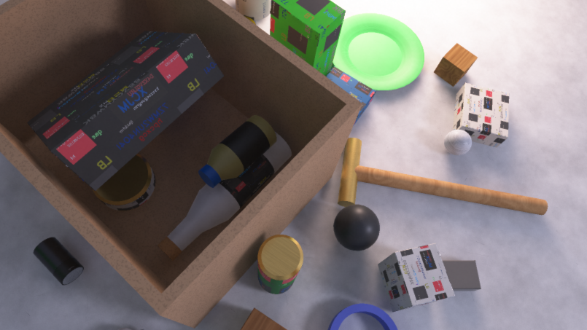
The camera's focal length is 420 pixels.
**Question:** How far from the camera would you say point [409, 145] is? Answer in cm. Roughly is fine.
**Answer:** It's roughly 71 cm from the lens.

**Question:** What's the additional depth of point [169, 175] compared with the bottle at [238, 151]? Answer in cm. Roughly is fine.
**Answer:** It's 10 cm farther away.

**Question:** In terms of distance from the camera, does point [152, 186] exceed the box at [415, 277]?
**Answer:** yes

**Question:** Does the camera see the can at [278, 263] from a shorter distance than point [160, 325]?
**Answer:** yes

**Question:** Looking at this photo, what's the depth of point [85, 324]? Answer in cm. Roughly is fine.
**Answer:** That's 56 cm.

